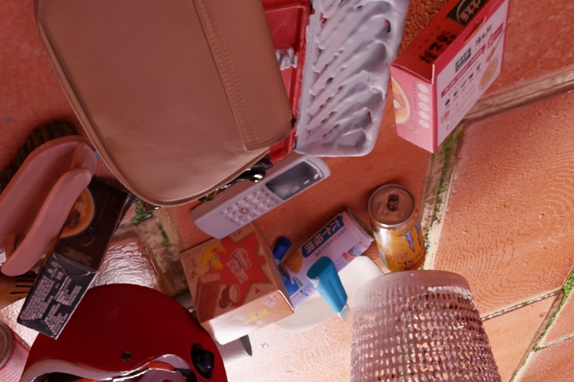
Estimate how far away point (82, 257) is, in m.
0.67
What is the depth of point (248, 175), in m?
0.64
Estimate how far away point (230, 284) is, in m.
0.81
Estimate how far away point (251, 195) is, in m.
0.78
